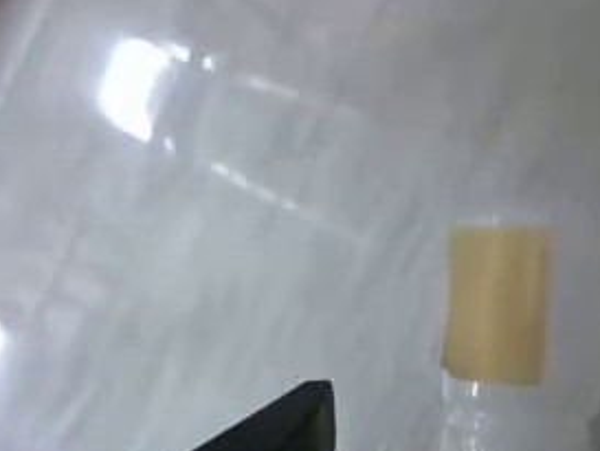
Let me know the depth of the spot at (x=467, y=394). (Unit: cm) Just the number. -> 17.0
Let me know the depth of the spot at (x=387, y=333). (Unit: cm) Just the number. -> 18.4
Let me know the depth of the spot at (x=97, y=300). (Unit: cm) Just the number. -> 23.5
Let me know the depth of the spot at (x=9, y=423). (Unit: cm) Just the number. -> 24.2
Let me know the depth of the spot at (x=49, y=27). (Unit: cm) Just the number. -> 27.1
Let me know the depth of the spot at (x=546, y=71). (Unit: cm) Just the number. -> 17.9
